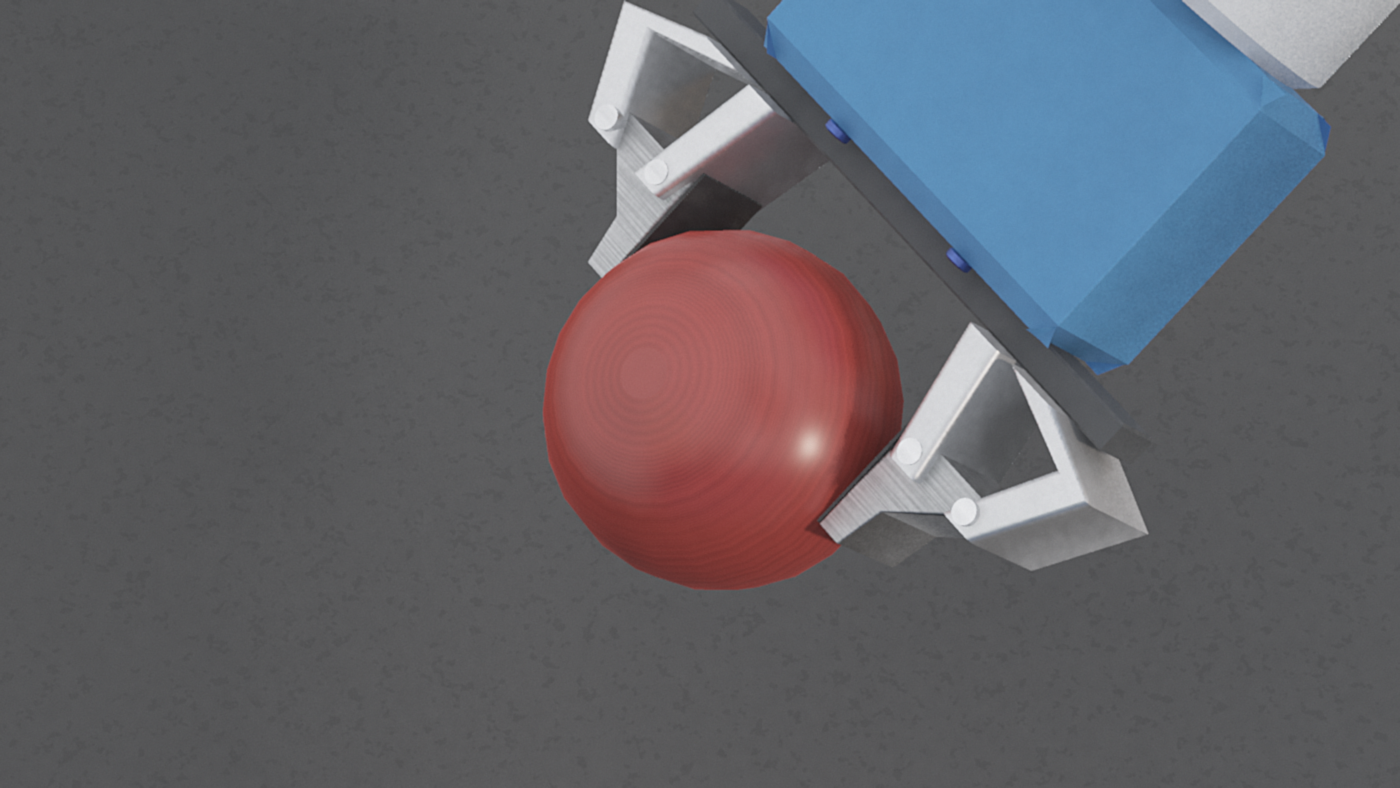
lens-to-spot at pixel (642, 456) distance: 89 centimetres
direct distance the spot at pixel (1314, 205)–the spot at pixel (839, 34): 19 centimetres
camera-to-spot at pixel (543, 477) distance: 104 centimetres
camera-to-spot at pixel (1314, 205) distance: 108 centimetres
